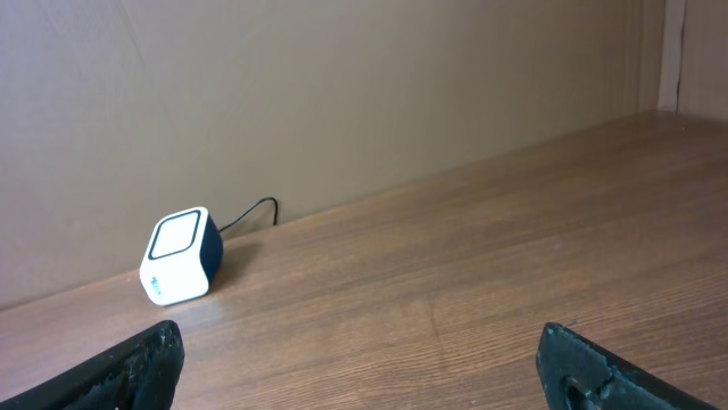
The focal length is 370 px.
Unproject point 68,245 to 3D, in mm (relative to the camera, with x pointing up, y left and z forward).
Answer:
(-73, 513, 643)

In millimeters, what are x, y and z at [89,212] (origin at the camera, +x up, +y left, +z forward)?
(-14, 460, 620)

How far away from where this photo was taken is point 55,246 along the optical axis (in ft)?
2.10

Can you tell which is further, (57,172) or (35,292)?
(35,292)

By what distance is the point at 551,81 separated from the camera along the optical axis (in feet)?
1.93

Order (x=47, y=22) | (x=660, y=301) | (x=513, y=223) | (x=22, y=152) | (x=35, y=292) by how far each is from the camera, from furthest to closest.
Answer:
(x=35, y=292) → (x=22, y=152) → (x=47, y=22) → (x=513, y=223) → (x=660, y=301)

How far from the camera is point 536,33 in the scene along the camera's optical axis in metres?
0.56

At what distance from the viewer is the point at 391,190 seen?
0.63 meters

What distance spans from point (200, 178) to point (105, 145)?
0.15m

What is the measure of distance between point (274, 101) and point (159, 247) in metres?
0.27

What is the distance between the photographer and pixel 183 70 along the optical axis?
0.54 metres

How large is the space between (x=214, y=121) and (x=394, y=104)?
0.28m

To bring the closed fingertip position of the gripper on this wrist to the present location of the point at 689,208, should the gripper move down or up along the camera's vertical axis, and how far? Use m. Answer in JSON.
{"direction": "up", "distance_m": 0.030}

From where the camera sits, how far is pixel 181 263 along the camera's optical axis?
0.49 meters

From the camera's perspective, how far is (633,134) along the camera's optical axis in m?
0.56

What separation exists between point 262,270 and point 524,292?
34.2 cm

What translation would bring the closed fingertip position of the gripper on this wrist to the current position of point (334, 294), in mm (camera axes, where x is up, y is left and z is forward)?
(-69, 29, 329)

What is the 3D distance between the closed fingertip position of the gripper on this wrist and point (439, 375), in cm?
23.0

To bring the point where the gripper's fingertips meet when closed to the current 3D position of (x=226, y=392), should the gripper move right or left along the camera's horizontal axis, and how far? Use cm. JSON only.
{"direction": "left", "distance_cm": 12.4}

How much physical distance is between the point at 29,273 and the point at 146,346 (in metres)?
0.81

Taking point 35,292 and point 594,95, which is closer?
point 594,95

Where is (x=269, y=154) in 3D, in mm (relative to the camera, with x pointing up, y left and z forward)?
(81, 149, 602)

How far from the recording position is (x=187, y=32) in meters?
0.52

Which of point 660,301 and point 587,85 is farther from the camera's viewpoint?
point 587,85

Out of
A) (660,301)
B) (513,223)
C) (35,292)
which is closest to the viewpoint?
(660,301)

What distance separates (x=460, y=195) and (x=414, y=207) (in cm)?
6.9

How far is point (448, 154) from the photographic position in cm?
62.7
